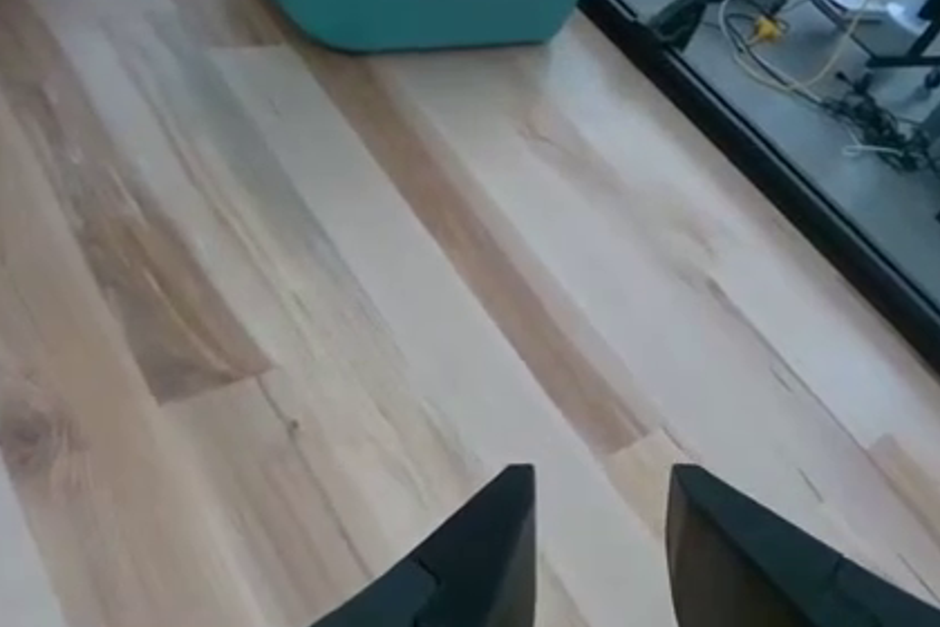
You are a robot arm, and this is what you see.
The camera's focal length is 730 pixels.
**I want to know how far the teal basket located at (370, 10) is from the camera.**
0.358 m

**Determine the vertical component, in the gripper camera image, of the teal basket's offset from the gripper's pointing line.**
0.098 m up

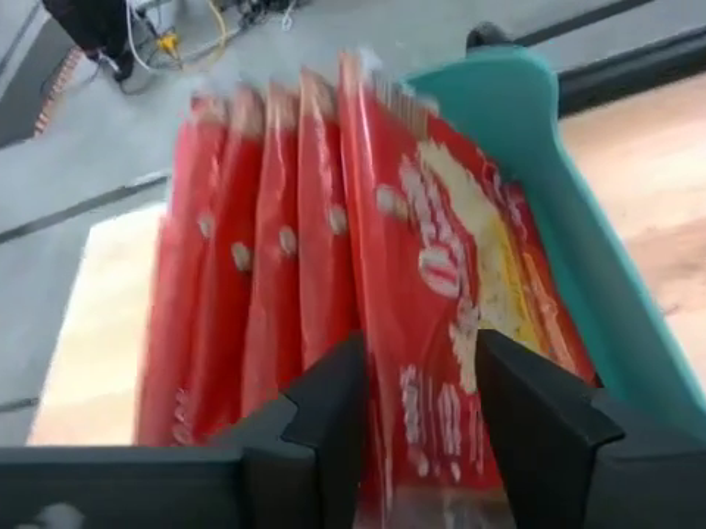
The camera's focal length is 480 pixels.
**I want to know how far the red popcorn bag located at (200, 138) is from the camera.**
0.153 m

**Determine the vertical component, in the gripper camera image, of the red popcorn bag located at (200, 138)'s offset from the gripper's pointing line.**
0.042 m up

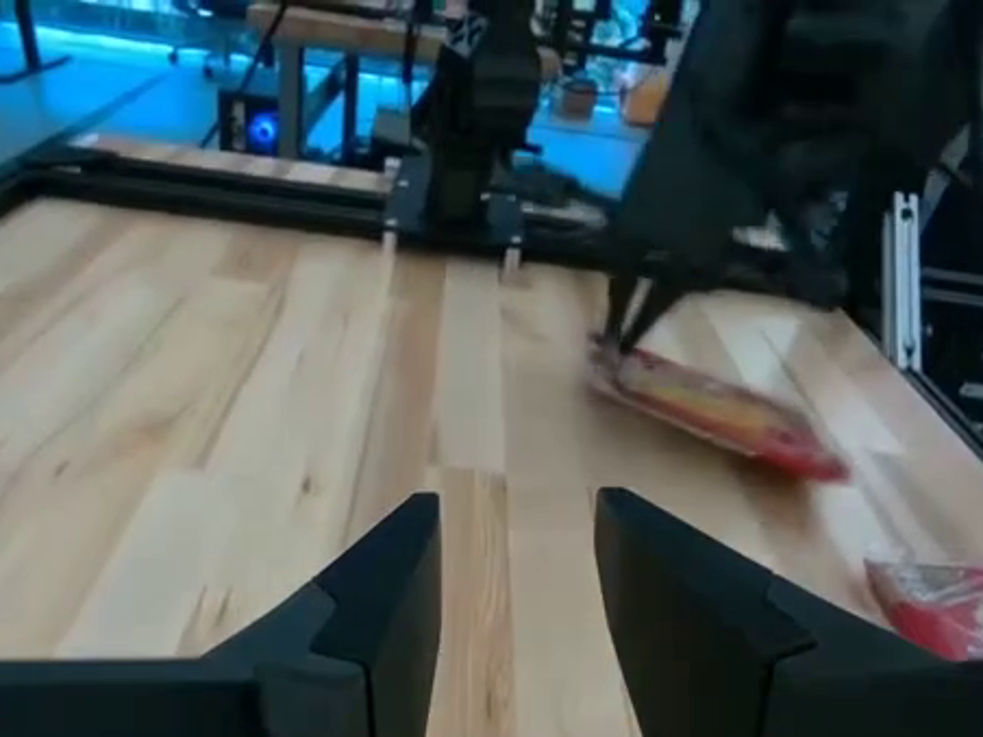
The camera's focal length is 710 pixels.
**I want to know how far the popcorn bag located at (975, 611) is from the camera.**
0.339 m

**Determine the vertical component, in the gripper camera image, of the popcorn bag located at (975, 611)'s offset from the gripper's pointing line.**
0.159 m down

